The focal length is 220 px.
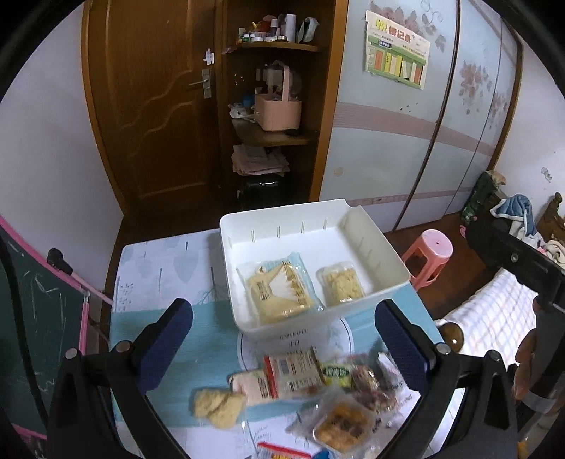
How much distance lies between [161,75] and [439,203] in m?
2.280

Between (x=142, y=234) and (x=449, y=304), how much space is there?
88.82 inches

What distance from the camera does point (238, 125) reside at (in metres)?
0.980

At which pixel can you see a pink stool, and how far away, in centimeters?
[429,254], 103.7 centimeters

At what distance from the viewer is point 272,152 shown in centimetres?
123.3

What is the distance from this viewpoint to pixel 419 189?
1.276 metres

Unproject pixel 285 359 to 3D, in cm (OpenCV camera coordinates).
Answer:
(0.7, 18.5, 30.0)

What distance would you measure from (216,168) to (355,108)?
103.5 cm

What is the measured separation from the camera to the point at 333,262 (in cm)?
47.7

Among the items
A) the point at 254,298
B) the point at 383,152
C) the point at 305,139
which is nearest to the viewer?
the point at 254,298

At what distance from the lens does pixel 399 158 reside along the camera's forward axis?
1026mm

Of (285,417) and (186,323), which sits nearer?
(186,323)

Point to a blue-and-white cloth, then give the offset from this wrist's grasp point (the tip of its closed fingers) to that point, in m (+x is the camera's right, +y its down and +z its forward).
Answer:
[152,275], offset (-0.285, 0.045, 0.288)

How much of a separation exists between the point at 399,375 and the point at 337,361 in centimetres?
11.4

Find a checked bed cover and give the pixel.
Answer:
(494, 317)

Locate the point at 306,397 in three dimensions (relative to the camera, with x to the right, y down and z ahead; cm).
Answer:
(4.1, 25.4, 28.1)

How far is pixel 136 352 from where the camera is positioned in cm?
6.1

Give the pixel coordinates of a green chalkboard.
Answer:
(39, 317)

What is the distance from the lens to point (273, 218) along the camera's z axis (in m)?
0.470

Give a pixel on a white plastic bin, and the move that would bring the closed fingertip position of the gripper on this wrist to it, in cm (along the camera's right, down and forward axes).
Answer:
(385,254), offset (21.5, -0.5, 28.2)

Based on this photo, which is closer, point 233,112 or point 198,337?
point 198,337

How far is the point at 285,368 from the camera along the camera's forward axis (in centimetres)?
29.0
